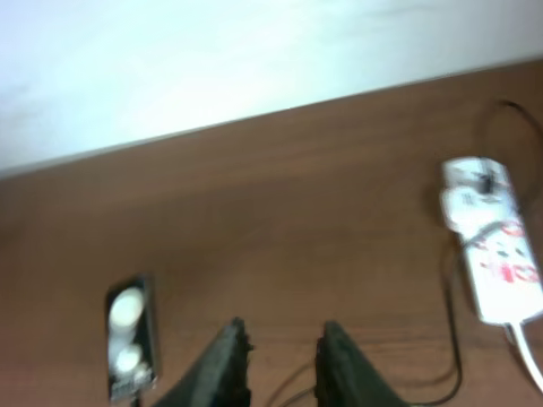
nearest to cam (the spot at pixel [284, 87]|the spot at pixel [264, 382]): the spot at pixel [264, 382]
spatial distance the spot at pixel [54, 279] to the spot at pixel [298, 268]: 435 millimetres
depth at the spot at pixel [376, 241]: 480 millimetres
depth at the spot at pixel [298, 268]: 498 millimetres
